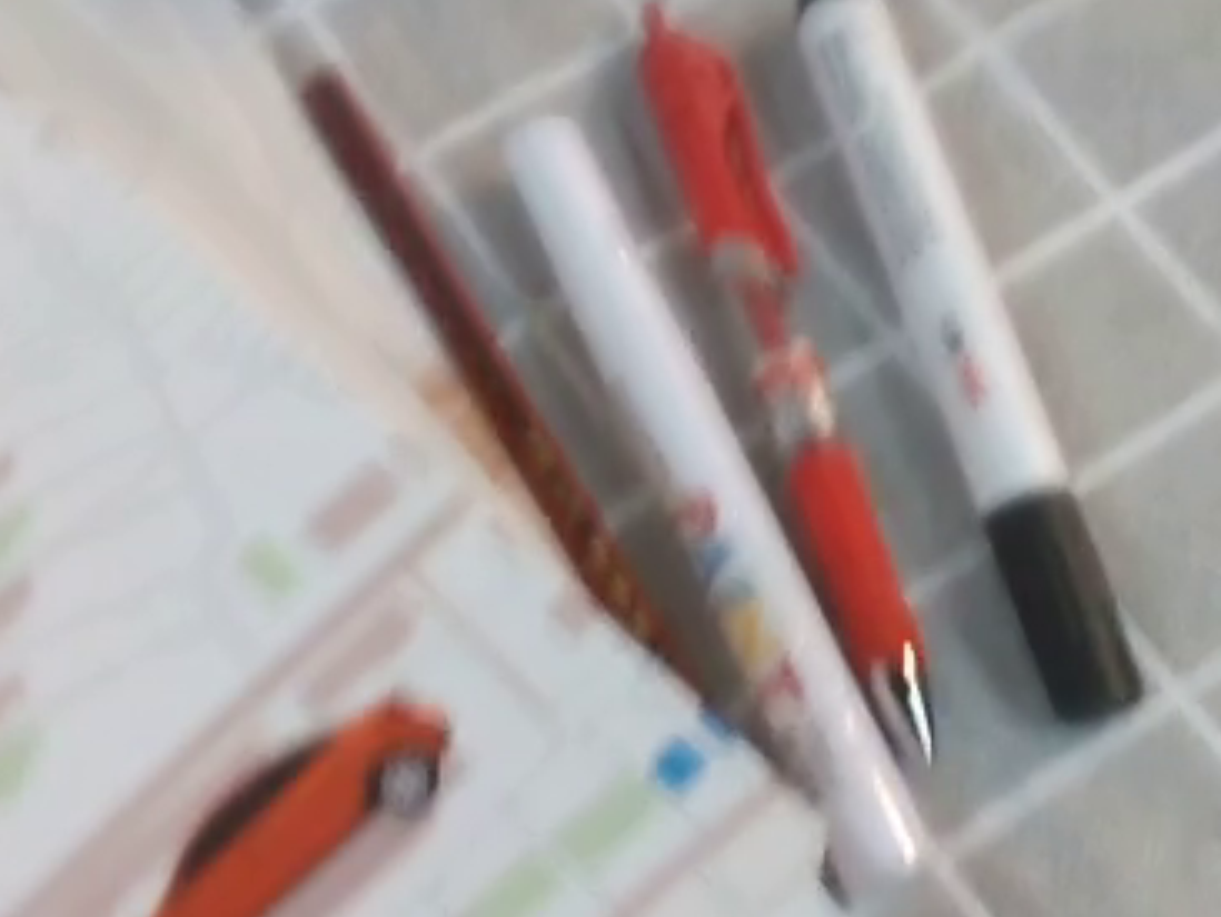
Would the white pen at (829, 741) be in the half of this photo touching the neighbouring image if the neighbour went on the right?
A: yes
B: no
A: yes
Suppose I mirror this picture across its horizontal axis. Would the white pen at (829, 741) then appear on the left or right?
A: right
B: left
A: right
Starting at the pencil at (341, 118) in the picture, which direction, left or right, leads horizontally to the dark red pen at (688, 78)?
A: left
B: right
B: right
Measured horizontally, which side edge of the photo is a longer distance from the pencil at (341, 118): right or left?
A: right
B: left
A: right
